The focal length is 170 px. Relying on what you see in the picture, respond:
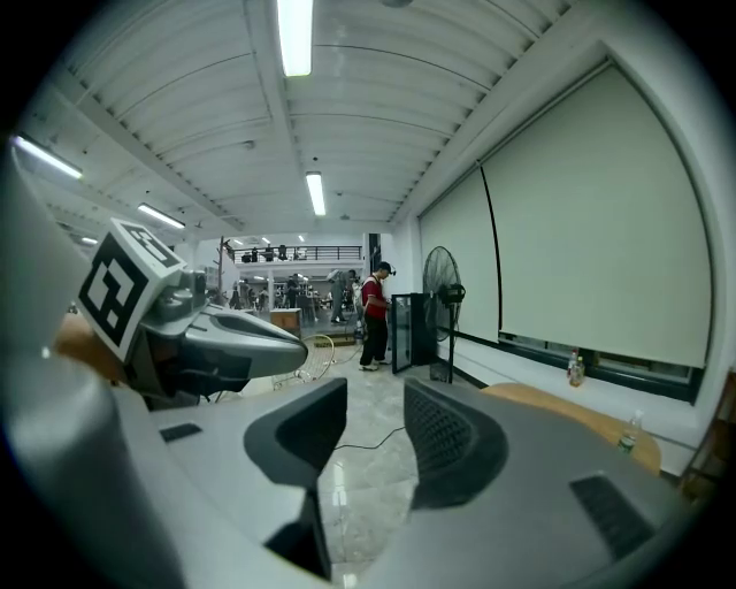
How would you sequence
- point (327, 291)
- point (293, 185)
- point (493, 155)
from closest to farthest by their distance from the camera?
point (493, 155) < point (293, 185) < point (327, 291)

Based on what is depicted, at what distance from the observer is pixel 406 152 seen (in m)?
1.942

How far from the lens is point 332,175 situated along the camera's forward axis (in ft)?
7.806

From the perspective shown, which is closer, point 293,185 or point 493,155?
point 493,155

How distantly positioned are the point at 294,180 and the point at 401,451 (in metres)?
3.523

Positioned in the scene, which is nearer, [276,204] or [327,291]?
[276,204]

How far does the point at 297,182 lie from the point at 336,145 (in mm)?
1010

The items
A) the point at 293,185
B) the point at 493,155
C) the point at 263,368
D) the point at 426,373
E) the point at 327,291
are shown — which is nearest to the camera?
the point at 263,368

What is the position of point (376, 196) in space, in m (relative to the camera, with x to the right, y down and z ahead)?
(0.054, -1.834, 3.052)

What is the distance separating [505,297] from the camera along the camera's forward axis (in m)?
1.515

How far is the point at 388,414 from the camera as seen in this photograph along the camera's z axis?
136.4 cm

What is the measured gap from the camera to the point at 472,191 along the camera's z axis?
1816 millimetres

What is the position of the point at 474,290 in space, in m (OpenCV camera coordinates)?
(1.223, -0.030, 1.952)

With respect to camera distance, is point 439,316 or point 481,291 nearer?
point 439,316

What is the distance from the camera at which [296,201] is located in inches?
118.46

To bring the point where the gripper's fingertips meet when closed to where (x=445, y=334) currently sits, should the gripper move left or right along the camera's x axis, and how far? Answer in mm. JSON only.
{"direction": "right", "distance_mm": 617}

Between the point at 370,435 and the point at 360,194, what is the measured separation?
11.403ft

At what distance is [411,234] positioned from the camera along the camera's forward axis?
324.6 cm

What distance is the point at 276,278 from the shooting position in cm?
399.9

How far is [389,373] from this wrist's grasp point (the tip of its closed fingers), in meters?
2.363

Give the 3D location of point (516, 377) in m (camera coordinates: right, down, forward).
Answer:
(1.233, 0.733, 1.164)

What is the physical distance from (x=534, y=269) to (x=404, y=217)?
2769 millimetres

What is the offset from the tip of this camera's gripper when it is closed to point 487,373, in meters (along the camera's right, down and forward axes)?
(1.165, 0.770, 1.403)

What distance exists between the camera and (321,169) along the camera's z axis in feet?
7.229

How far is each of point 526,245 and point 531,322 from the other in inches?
27.15

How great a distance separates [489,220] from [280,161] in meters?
2.763

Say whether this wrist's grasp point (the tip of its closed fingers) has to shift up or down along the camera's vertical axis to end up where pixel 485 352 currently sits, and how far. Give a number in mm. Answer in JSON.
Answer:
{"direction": "down", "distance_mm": 637}
